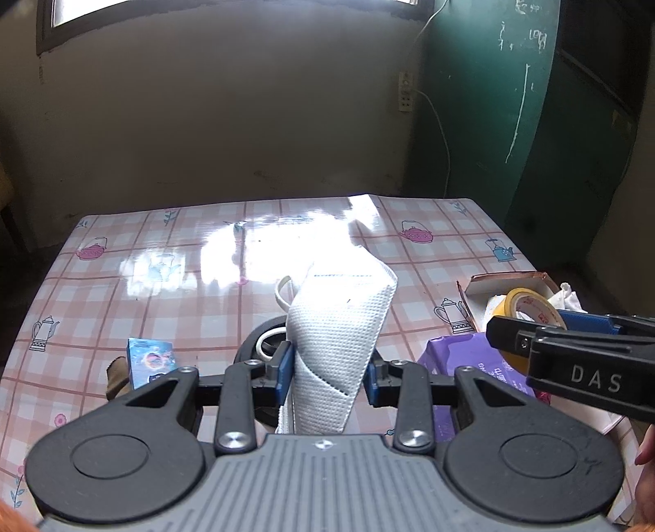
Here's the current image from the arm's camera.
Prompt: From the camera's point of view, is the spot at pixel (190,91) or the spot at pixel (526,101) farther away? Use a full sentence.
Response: Of the spot at pixel (526,101) and the spot at pixel (190,91), the one farther from the camera is the spot at pixel (190,91).

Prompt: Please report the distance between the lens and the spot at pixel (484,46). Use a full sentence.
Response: The photo places the spot at pixel (484,46) at a depth of 61.9cm.

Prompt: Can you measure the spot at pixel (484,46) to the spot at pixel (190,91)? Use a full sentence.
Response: From the spot at pixel (484,46) to the spot at pixel (190,91) it is 93.9cm.

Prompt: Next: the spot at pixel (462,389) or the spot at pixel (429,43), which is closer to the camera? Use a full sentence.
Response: Depth-wise, of the spot at pixel (462,389) and the spot at pixel (429,43), the nearer is the spot at pixel (462,389).

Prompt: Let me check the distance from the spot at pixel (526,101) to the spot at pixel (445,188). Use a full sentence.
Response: From the spot at pixel (526,101) to the spot at pixel (445,188) it is 47.6cm.

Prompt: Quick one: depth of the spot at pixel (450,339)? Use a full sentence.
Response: The distance from the camera to the spot at pixel (450,339) is 26.7cm.

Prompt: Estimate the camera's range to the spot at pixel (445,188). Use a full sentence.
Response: The distance between the camera and the spot at pixel (445,188) comes out to 101.3cm.

